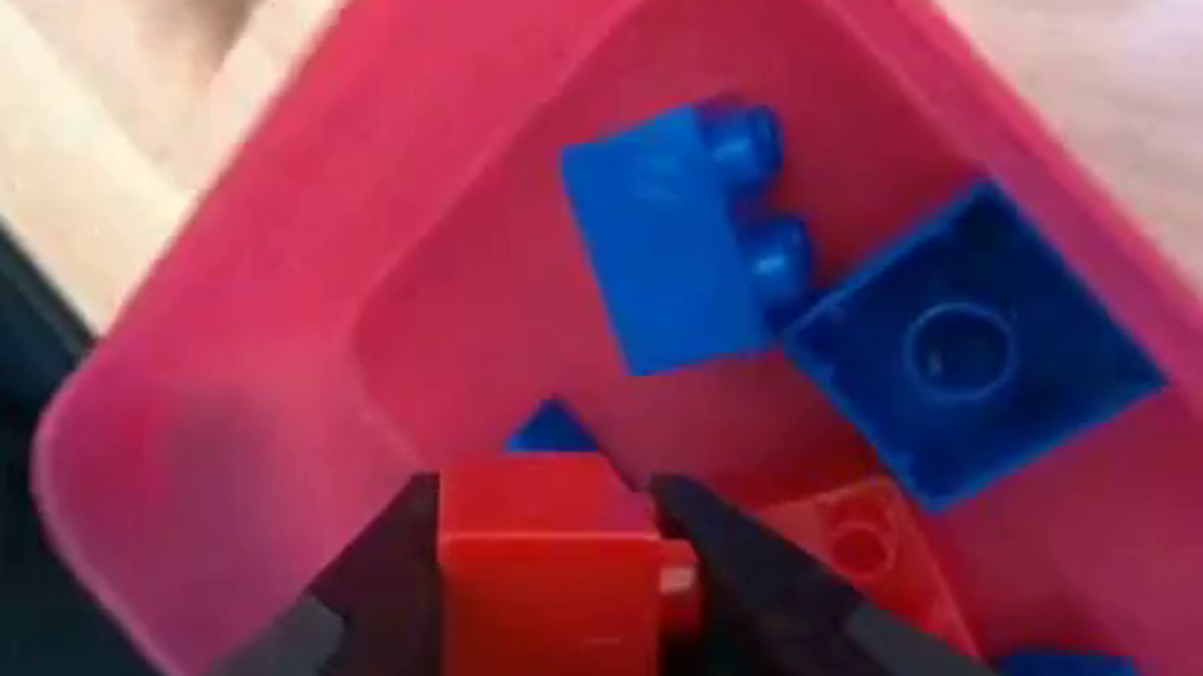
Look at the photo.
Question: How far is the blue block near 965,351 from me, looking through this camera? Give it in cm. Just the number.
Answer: 12.1

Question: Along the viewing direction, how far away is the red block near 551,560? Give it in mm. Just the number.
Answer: 78

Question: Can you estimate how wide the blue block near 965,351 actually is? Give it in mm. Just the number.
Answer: 31

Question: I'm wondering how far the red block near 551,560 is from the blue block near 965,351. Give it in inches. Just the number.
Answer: 2.9

